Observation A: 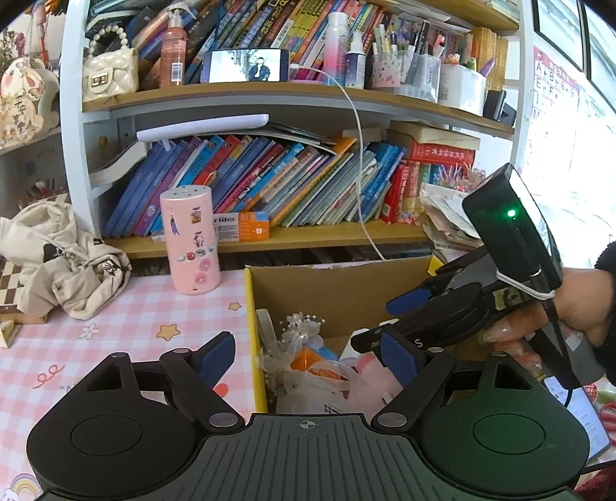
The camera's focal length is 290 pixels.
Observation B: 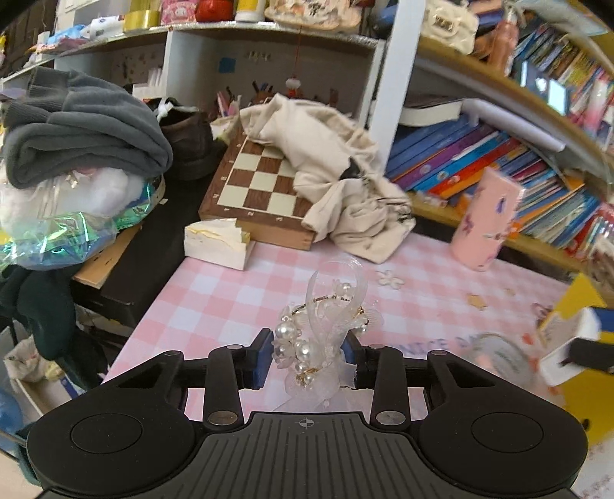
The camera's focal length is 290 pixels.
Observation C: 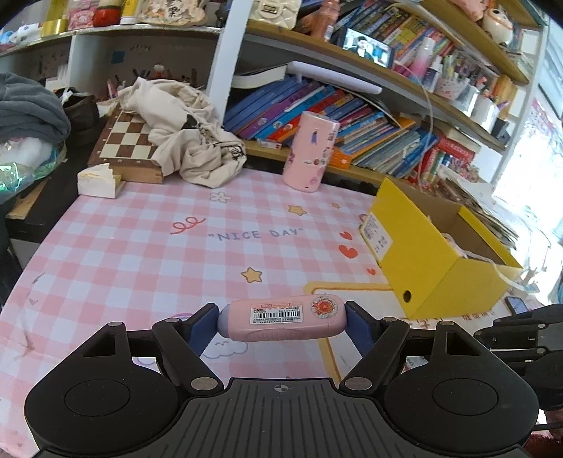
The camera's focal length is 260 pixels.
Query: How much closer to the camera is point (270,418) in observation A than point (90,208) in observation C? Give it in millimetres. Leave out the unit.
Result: 269
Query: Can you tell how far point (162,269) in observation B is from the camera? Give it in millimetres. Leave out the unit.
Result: 286
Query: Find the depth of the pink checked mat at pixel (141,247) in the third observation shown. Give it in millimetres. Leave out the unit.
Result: 305
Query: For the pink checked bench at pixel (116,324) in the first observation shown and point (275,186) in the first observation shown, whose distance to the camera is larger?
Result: point (275,186) in the first observation shown
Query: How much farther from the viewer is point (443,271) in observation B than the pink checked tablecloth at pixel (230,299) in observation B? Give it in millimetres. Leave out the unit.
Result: 123
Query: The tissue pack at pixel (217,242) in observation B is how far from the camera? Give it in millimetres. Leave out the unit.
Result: 312
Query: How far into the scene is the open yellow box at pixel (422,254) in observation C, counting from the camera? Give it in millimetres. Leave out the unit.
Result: 325
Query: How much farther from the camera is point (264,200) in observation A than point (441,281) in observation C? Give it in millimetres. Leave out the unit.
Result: 289
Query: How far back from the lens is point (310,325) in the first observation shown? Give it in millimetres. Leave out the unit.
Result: 278
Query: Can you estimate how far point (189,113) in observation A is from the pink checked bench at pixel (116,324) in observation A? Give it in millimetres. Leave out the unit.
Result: 468
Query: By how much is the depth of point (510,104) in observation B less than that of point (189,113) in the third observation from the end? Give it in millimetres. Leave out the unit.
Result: 121
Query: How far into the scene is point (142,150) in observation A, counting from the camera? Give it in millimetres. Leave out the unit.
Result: 421
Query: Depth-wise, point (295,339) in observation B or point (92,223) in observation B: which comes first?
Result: point (295,339) in observation B
